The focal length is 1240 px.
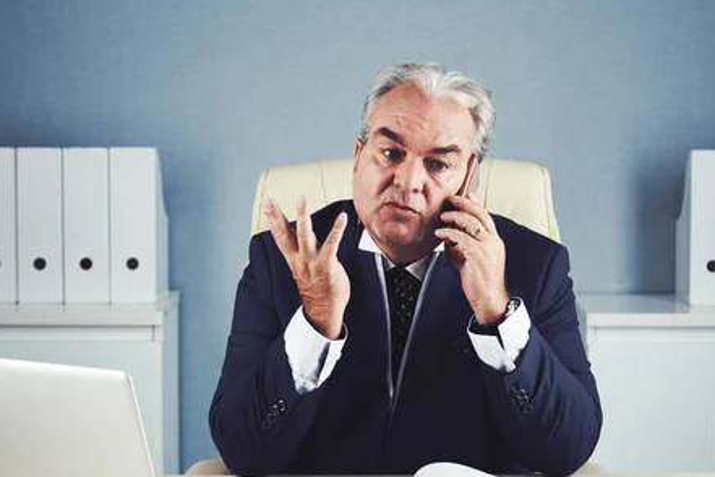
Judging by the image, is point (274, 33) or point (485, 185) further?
point (274, 33)

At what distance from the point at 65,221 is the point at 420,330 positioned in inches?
54.4

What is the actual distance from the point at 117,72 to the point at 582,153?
129cm

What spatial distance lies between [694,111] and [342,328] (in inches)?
77.2

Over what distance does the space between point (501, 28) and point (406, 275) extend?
5.09ft

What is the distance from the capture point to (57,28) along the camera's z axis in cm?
339

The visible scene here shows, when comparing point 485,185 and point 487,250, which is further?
point 485,185

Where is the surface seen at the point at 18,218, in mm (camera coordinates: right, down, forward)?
(-833, -50, 3091)

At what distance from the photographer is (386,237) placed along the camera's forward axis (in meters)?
1.98

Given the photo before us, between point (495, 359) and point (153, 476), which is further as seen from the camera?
point (495, 359)

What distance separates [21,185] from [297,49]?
83 cm

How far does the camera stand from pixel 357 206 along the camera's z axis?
1986 millimetres

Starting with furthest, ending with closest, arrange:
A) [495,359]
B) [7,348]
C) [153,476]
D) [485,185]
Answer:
[7,348]
[485,185]
[495,359]
[153,476]

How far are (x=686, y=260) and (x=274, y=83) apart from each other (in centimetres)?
120

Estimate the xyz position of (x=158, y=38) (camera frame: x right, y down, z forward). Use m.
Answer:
(-0.54, -0.54, 3.39)

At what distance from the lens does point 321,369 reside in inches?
68.1

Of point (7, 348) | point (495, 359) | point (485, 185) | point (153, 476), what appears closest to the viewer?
point (153, 476)

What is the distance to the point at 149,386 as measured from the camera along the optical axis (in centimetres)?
297

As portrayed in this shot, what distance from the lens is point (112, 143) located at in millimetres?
3406

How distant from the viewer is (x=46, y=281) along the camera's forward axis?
310cm

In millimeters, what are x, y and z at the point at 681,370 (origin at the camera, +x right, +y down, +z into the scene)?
(774, 315, 2944)

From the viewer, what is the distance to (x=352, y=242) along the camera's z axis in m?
2.04

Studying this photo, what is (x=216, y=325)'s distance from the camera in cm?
343
